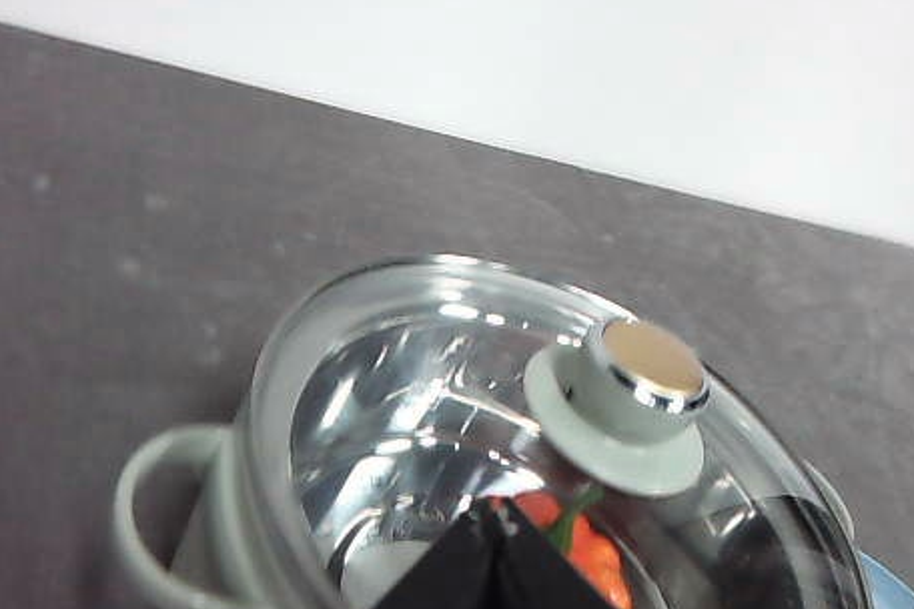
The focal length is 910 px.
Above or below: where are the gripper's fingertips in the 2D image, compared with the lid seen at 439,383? Below.
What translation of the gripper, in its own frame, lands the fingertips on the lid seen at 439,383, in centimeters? 2.4 cm left / 8.5 cm down / 26.5 cm forward.
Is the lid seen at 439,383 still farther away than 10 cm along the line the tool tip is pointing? Yep.
